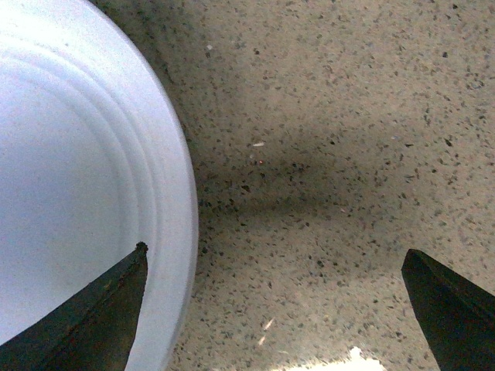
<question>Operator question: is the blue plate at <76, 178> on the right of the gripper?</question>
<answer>no</answer>
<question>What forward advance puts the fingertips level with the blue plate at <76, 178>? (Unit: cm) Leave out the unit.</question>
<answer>4.2</answer>
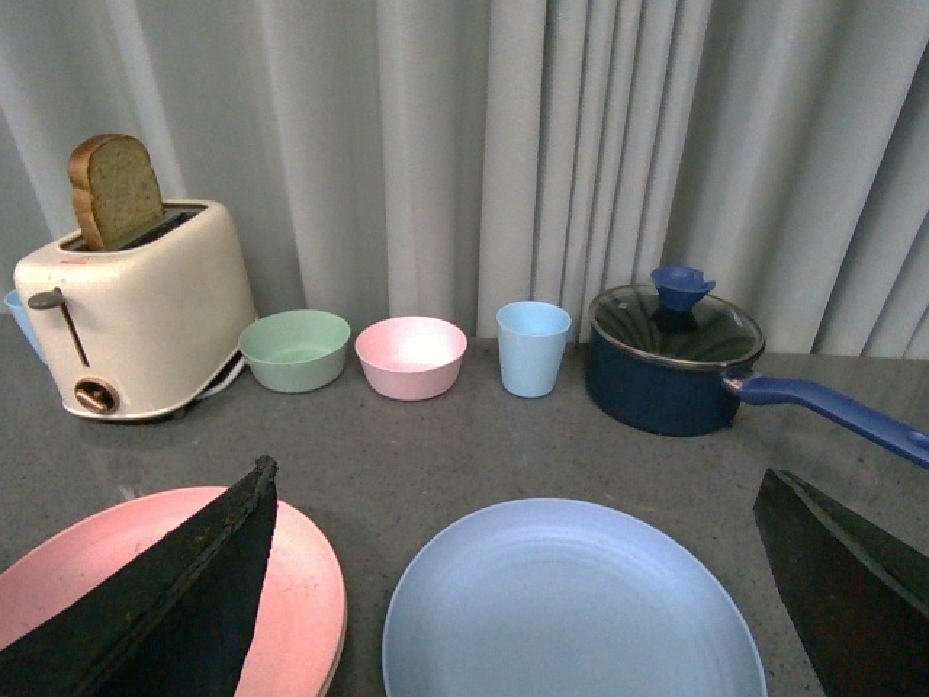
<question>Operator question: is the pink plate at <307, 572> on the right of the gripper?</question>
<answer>no</answer>
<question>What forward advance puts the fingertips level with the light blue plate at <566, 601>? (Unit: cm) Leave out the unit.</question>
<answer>17.9</answer>
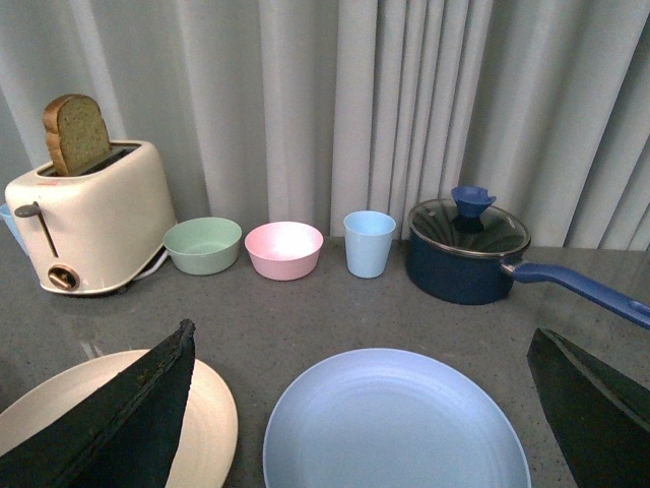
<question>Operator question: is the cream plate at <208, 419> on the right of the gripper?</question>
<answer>no</answer>
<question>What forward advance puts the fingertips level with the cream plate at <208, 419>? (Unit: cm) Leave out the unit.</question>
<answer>16.8</answer>
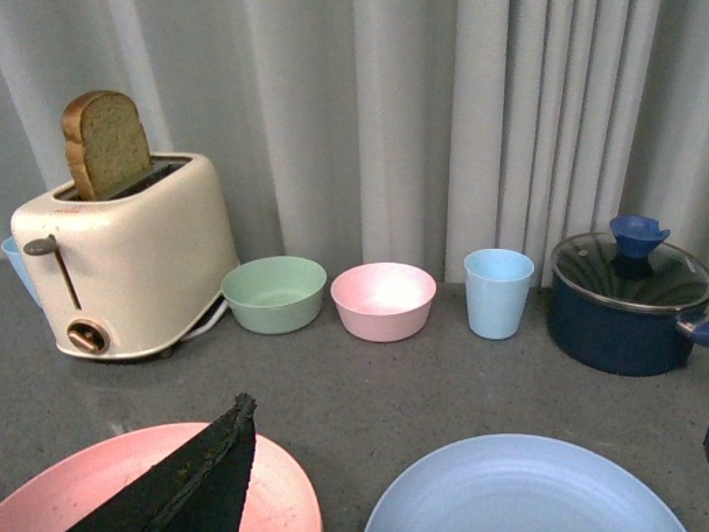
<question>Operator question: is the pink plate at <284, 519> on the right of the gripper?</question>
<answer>no</answer>
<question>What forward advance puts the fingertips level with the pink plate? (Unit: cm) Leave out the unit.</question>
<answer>17.5</answer>
